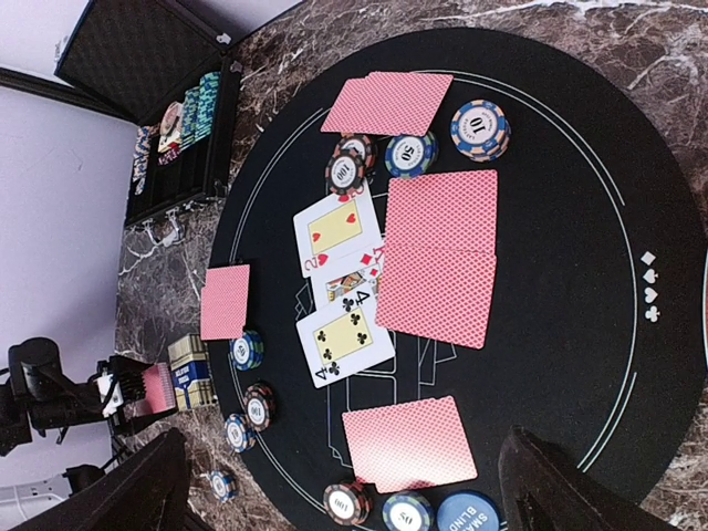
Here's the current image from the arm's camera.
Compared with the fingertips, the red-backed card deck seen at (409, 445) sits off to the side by 2 inches to the right.
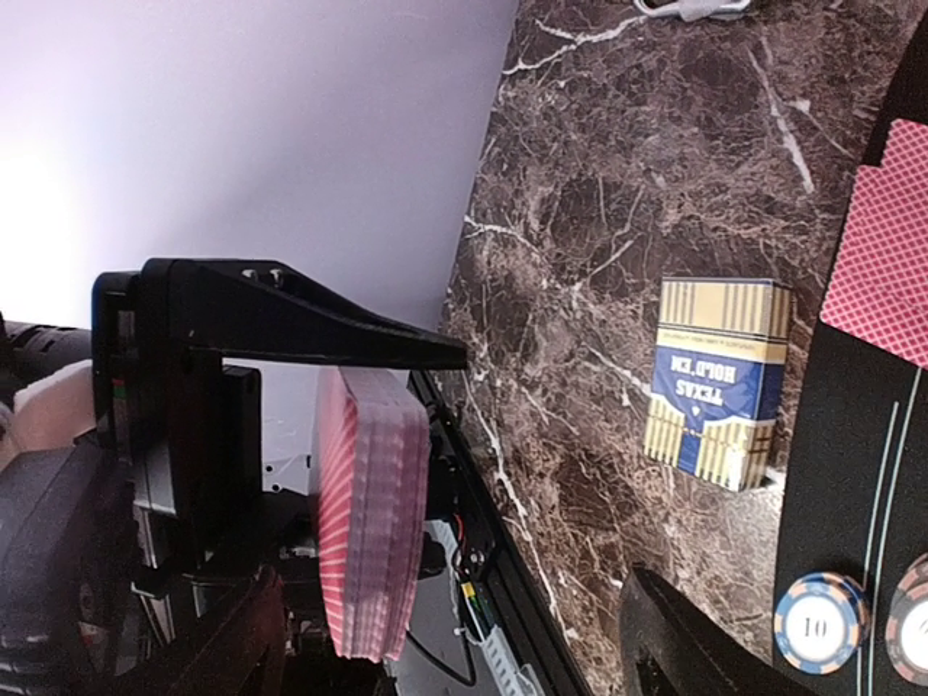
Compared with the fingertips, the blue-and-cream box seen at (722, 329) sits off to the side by 5 inches to the right.
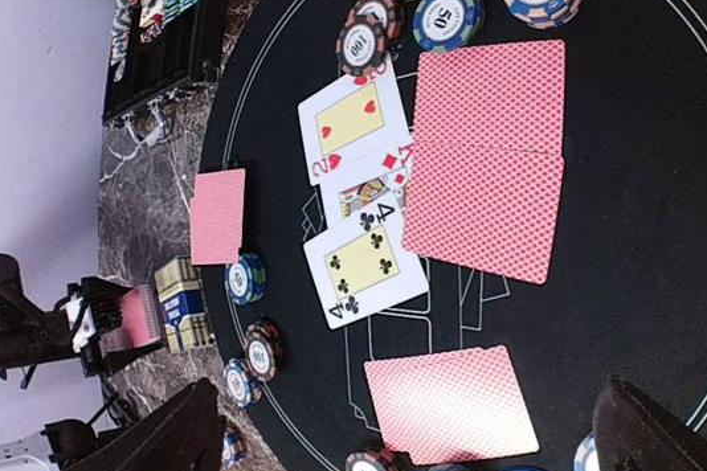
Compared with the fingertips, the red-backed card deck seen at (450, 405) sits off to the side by 1 inch to the right.
